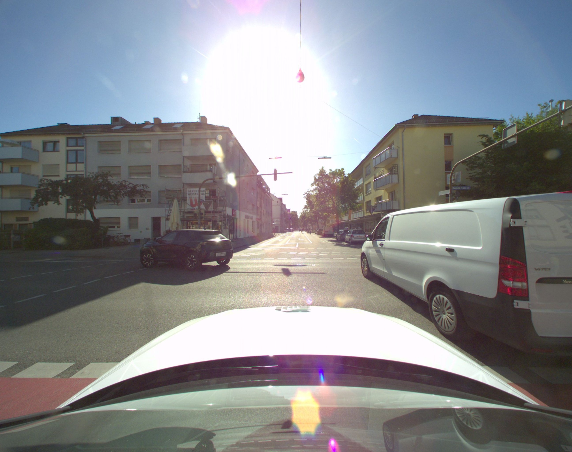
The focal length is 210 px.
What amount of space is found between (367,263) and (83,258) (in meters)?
16.5

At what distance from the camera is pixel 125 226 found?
23.4 meters

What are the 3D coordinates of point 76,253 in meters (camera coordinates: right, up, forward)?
(-14.89, -1.95, 14.93)

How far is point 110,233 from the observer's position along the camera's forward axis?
23447 millimetres

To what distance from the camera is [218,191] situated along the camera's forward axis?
75.5 feet

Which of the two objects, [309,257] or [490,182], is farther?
[490,182]

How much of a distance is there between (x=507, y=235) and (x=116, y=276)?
30.7 ft

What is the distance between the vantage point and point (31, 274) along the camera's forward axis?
25.2 feet

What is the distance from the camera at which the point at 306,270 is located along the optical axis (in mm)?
7634

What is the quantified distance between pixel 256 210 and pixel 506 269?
125 feet

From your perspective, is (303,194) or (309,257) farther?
(303,194)

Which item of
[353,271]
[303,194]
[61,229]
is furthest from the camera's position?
[303,194]

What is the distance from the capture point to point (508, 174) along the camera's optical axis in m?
15.9

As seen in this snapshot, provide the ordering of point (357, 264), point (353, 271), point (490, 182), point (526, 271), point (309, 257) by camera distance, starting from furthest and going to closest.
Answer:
point (490, 182) → point (309, 257) → point (357, 264) → point (353, 271) → point (526, 271)

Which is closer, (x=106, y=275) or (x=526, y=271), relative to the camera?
(x=526, y=271)

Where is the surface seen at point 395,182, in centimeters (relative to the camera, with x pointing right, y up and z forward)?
(1124, 443, 2278)

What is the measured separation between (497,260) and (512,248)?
18 cm

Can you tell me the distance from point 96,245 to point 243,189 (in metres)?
16.9

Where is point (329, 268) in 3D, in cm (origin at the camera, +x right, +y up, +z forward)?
(144, -158, 777)

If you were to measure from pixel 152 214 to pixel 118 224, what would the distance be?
4132 millimetres

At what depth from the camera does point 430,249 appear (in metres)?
3.21

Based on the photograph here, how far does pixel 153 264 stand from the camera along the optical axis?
8769 mm

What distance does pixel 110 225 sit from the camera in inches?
935
